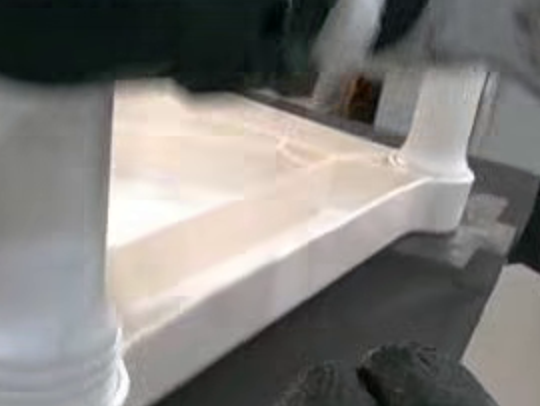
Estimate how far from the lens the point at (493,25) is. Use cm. ~23.2cm
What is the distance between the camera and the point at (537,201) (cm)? ~60.6cm
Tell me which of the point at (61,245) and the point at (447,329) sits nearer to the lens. The point at (61,245)
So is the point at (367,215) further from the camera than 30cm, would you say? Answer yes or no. Yes
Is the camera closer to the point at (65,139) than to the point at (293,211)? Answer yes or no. Yes
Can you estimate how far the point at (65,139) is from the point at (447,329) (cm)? ~23.2cm
